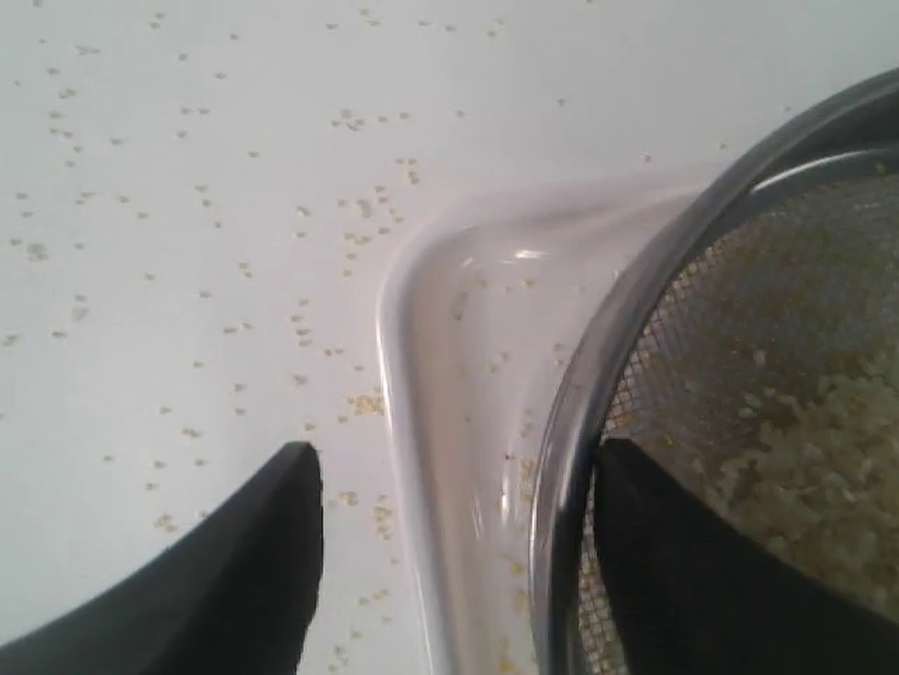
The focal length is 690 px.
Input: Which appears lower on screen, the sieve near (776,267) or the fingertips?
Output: The fingertips.
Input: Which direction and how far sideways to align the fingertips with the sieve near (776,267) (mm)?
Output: Right by 79 mm.
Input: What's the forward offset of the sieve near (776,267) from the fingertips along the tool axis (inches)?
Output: 2.5 in.
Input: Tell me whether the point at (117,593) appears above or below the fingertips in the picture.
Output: Below.
